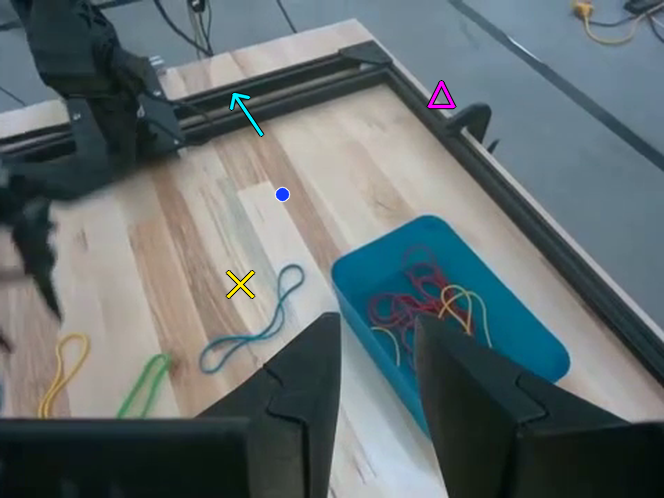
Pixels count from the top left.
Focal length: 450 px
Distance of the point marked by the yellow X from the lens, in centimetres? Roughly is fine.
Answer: 47 cm
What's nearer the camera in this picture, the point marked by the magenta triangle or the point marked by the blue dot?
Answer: The point marked by the blue dot
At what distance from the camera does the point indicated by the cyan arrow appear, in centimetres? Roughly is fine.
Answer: 62 cm
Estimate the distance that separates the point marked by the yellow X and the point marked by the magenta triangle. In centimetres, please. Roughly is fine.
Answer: 182 cm
